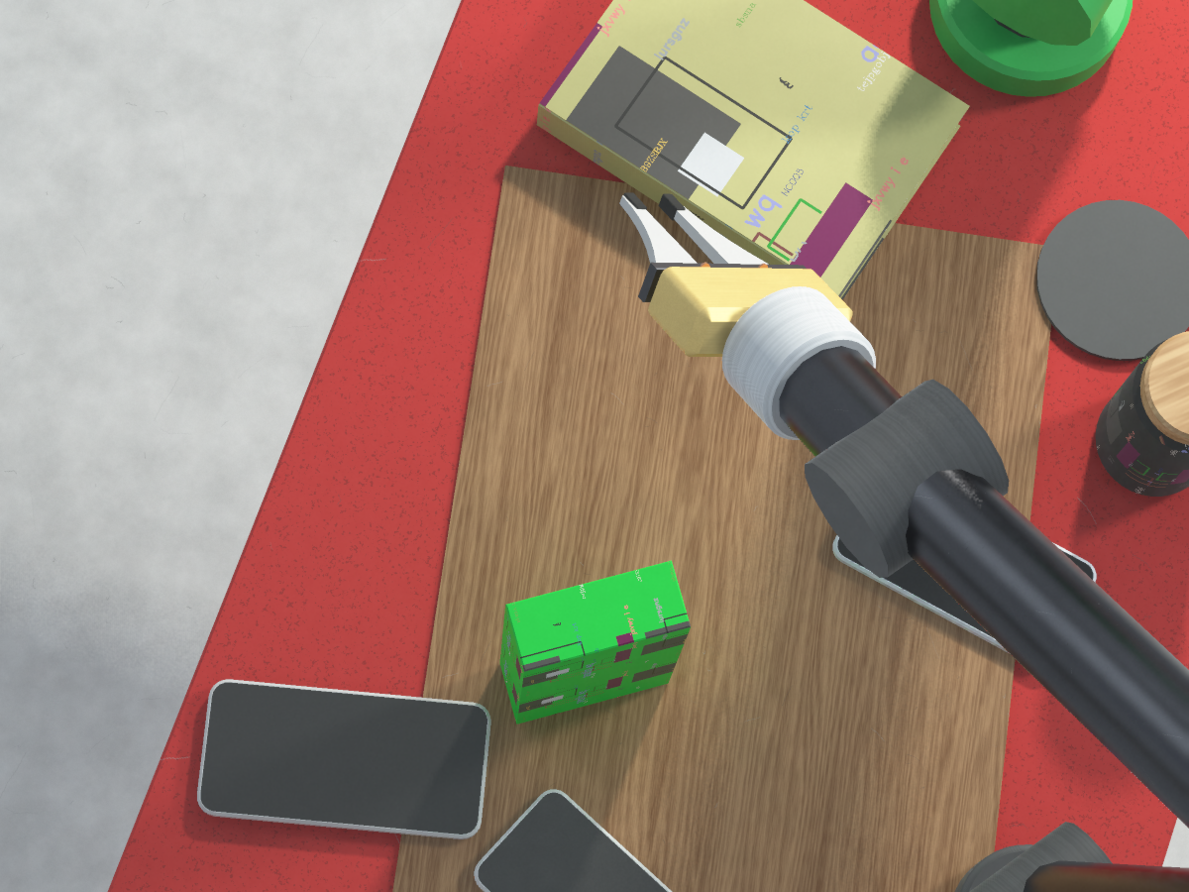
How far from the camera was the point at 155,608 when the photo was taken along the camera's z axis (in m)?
2.649

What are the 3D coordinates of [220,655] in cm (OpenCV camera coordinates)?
(-21.2, 11.9, 179.4)

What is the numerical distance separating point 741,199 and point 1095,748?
37.4cm

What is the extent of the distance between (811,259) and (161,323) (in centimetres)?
101.1

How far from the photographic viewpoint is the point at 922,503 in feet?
4.434

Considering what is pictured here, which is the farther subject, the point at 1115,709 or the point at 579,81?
the point at 579,81

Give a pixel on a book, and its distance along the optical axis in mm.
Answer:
(756, 124), 1847 mm

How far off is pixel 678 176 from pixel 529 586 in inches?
9.94

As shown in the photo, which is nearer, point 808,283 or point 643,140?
point 808,283

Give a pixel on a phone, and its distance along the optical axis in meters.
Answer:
(344, 759), 1.772 meters

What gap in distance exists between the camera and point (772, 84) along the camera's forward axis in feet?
6.081

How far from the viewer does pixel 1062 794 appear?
1.797 metres

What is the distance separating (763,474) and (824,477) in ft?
1.528

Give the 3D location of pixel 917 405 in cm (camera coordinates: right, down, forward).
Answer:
(14.0, -1.7, 137.1)

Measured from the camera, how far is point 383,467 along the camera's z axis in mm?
1825

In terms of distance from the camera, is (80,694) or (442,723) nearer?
(442,723)

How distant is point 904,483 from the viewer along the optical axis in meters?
1.354

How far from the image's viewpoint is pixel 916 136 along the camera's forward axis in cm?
185.0

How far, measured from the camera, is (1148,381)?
172.5cm
